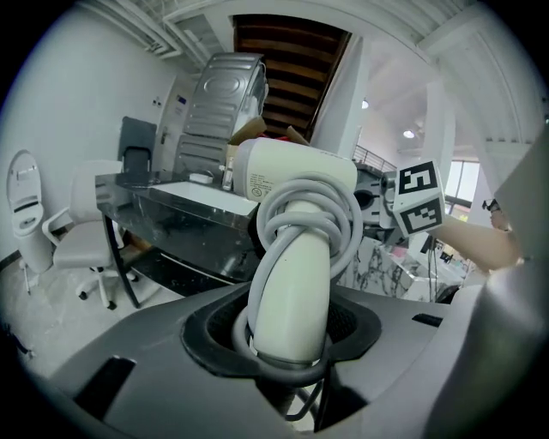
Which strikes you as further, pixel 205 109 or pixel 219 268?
pixel 205 109

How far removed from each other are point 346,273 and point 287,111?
7.803 ft

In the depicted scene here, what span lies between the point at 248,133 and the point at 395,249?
50.46 inches

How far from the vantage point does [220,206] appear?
404 millimetres

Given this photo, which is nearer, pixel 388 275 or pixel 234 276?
pixel 234 276

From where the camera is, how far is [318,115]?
1781mm

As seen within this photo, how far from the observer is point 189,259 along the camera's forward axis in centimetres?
31.1

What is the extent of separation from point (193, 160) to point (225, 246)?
102.0 centimetres

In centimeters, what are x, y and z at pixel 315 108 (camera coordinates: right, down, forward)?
(56.5, -171.3, 161.6)

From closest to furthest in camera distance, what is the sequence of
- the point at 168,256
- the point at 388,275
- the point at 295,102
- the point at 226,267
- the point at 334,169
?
the point at 334,169
the point at 226,267
the point at 388,275
the point at 168,256
the point at 295,102

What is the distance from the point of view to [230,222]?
293mm

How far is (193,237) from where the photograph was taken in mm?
288

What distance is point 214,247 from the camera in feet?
0.96

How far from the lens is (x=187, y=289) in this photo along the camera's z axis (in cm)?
54.2

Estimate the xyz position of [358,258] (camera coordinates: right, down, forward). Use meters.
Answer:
(0.548, 0.272, 0.787)

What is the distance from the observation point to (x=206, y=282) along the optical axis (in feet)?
2.04

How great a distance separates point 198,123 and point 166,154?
72.45 inches

